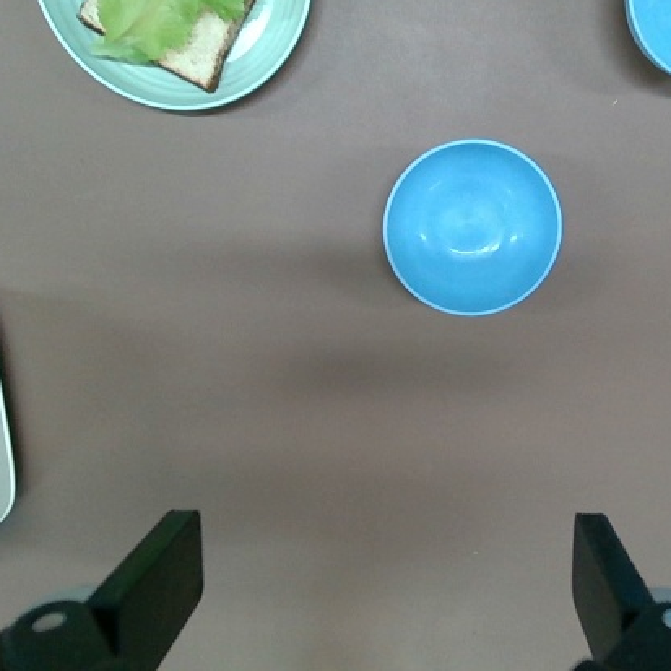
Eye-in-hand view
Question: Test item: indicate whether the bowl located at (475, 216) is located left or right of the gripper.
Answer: Right

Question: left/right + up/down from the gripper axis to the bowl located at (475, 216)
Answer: Right: 4.6 centimetres / up: 8.9 centimetres

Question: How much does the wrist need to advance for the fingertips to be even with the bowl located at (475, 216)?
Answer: 35.8 centimetres

